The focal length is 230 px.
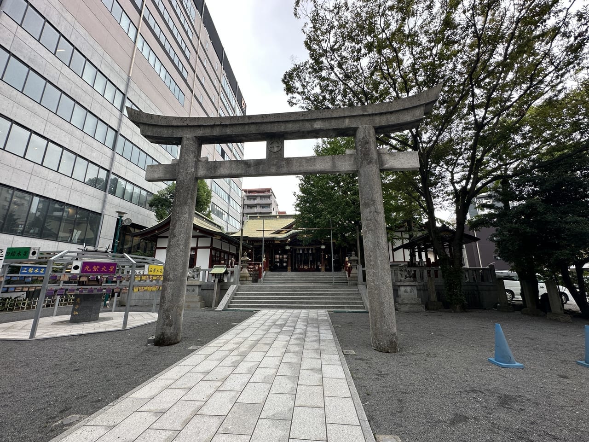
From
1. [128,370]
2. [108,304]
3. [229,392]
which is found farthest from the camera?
[108,304]

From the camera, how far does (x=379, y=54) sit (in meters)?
10.1

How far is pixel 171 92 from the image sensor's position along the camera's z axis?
1078 inches

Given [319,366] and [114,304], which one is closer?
[319,366]

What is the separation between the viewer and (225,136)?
6375 millimetres

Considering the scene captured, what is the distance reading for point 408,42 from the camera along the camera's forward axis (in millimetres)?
9852

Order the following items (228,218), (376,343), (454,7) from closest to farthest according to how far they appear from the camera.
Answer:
1. (376,343)
2. (454,7)
3. (228,218)

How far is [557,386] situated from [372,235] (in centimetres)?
363

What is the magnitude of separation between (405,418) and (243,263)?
14145 mm

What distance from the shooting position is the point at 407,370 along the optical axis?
13.5 feet

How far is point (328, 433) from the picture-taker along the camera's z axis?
90.3 inches

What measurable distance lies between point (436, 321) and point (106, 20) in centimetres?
3049

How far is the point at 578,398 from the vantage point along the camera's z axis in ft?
10.6

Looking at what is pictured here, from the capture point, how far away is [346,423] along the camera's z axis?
97.4 inches

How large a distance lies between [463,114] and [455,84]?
5.48ft

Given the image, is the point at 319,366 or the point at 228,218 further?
the point at 228,218

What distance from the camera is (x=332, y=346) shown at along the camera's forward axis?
5453mm

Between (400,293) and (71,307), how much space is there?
1796 centimetres

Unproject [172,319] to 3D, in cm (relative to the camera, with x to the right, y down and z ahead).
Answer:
(-288, 233, 550)

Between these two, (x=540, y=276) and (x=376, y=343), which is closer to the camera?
(x=376, y=343)

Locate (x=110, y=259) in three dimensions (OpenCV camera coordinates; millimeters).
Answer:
(-6577, 1388, 8320)

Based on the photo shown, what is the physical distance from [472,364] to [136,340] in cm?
764

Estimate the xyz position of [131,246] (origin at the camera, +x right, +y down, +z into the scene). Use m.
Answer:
(-14.88, 2.34, 21.33)
